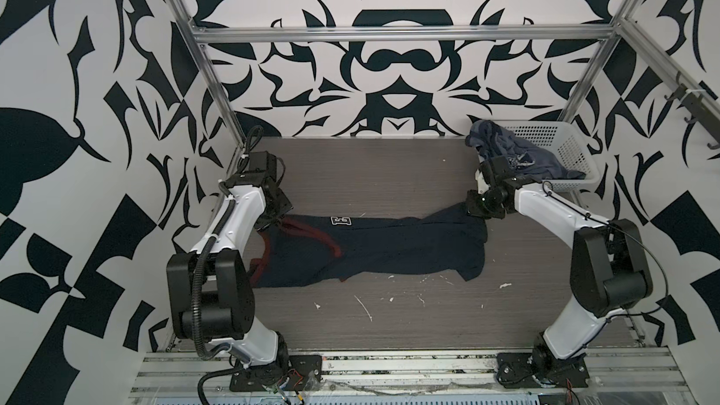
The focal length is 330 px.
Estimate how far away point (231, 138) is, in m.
1.240
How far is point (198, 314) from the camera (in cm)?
38.9
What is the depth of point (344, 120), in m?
1.226
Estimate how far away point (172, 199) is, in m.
0.897
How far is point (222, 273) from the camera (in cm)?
45.0
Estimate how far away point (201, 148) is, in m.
1.035
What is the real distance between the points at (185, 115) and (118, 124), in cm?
25.4
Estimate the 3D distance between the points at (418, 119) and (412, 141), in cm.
9.8
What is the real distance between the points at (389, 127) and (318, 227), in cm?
47.1
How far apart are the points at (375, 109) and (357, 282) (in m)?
0.601
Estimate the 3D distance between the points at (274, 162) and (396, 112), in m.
0.563
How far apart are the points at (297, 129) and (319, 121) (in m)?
0.095
